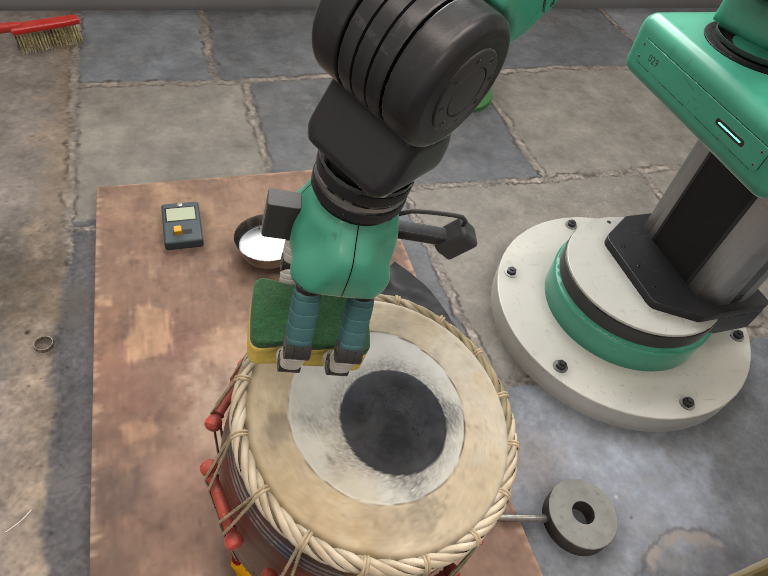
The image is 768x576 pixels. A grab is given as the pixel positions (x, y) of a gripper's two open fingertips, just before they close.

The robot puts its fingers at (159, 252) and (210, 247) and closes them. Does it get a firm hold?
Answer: No

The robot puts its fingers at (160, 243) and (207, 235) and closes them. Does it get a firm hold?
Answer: Yes

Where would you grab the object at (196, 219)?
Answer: [[158, 229], [206, 224]]

